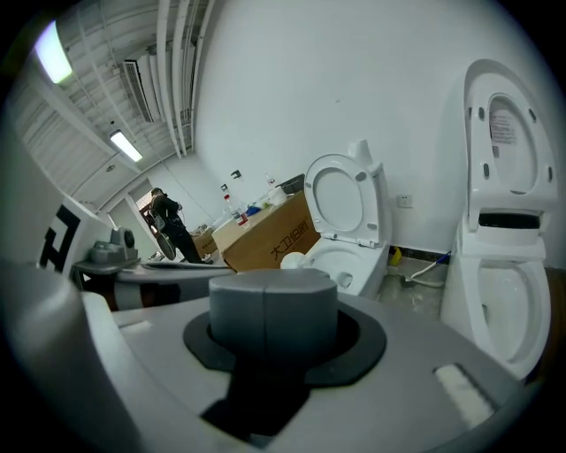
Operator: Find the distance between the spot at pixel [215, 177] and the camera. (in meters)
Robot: 2.901m
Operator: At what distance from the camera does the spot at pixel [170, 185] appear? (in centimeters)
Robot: 291.3cm
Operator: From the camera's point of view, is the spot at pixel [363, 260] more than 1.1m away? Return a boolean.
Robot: false
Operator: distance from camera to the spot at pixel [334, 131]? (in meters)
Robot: 0.627m
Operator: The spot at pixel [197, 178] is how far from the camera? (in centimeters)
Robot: 329.2cm
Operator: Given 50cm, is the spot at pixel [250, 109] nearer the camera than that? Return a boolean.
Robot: false
